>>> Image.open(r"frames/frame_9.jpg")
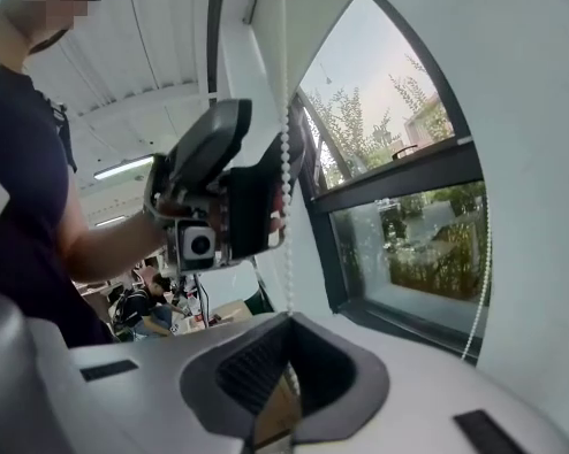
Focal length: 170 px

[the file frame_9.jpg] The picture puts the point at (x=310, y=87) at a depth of 31.6 inches.
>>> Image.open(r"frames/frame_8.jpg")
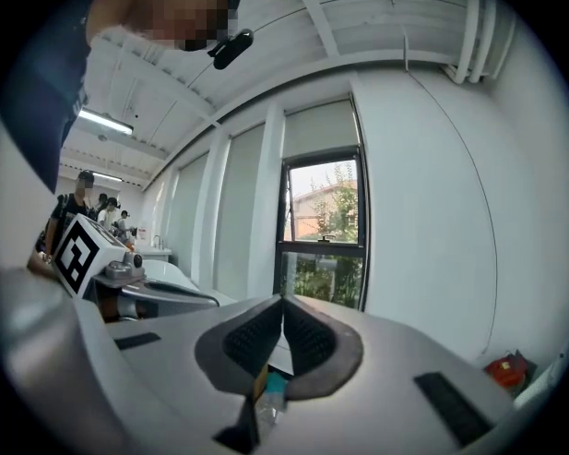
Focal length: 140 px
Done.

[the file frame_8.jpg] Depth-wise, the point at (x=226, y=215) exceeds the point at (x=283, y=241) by 12.1 inches.
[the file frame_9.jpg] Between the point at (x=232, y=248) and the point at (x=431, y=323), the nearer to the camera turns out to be the point at (x=232, y=248).
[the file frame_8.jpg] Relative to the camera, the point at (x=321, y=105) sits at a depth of 44.9 inches.
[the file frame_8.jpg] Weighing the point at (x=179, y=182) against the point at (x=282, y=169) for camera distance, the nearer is the point at (x=282, y=169).
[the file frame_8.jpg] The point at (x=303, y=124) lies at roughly 47.8 inches from the camera.
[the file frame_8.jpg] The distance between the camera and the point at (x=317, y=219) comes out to 49.8 inches.
